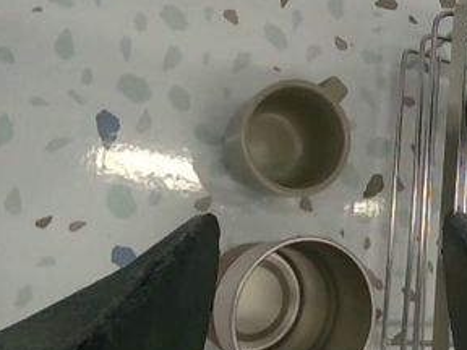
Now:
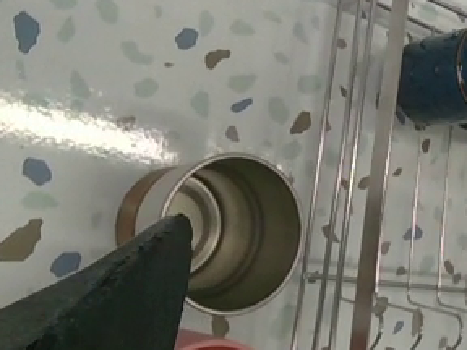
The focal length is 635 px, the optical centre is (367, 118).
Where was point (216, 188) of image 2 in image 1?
[293, 261]
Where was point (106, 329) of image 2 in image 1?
on the gripper
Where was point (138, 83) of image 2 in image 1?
[212, 164]
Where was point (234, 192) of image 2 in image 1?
[309, 266]
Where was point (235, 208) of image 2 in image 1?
[312, 280]
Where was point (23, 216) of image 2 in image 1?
hidden
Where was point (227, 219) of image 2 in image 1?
[305, 291]
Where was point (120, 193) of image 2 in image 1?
hidden
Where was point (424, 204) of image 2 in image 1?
out of view
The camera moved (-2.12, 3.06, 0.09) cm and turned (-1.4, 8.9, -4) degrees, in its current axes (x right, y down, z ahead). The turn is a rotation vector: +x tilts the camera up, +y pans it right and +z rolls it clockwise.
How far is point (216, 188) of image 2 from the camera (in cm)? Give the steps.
In image 1: (293, 261)
Lens distortion: small
Without the rotation = (293, 261) rotated by (1.4, -8.9, 4) degrees = (181, 240)
Parallax in y = 240 - 188 = 52 px
Pixels from centre = 240 - 118 = 122 px
Depth = (focal length * move down - pixels from centre * move ahead) / parallax = (635 * 3.06 - 122 * 0.09) / 52 = (1943.1 - 10.98) / 52 = 1932.12 / 52 = 37.2 cm
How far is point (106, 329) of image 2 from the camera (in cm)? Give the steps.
In image 1: it moves with the camera, so can't triangulate
Estimated depth ~ 9.7 cm
